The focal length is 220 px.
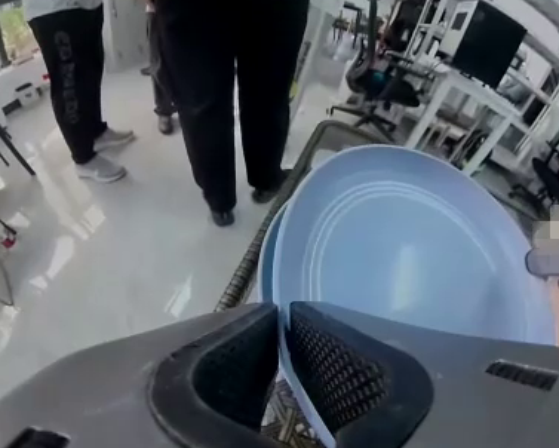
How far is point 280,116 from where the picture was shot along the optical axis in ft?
2.42

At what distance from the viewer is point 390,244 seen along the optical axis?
0.556ft

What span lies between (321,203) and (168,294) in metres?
0.84

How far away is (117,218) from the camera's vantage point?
91.8cm

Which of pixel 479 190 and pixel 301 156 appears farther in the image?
pixel 301 156

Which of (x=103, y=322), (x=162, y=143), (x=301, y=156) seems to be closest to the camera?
(x=301, y=156)

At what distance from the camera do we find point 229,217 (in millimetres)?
988

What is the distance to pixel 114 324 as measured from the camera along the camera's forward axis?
2.289 feet

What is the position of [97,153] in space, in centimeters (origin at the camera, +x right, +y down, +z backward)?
(-104.2, -37.3, -103.3)

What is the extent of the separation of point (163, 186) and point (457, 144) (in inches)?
90.02

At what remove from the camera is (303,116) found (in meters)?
1.73

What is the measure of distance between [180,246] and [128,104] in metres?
1.40

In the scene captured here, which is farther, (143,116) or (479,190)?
(143,116)

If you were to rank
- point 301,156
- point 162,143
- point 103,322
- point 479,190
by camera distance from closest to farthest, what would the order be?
point 479,190, point 301,156, point 103,322, point 162,143

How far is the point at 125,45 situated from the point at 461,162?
3.60 meters

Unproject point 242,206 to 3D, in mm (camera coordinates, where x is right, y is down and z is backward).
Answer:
(-180, -81, -1082)

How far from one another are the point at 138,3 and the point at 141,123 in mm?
1681

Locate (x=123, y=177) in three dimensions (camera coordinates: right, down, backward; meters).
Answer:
(-0.838, -0.232, -1.051)

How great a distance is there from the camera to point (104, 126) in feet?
3.46

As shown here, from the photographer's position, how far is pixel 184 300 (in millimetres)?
804

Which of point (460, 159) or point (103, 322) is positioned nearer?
point (103, 322)

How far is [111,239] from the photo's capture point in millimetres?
860

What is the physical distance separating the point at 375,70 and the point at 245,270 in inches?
75.54
